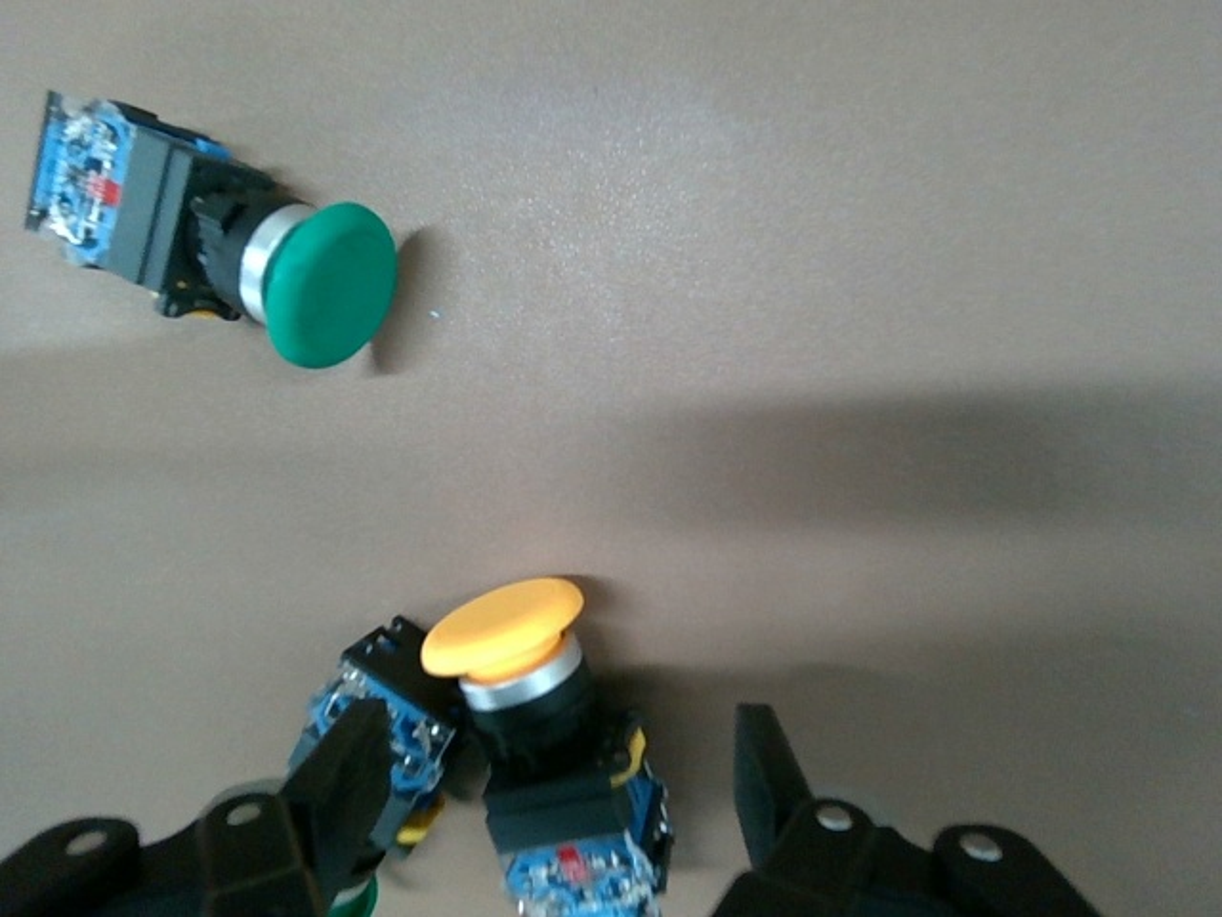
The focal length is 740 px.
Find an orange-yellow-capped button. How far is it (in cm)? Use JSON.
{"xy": [503, 631], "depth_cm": 15.6}
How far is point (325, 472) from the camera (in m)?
0.195
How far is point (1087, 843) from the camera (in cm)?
16.8
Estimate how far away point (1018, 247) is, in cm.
15.2
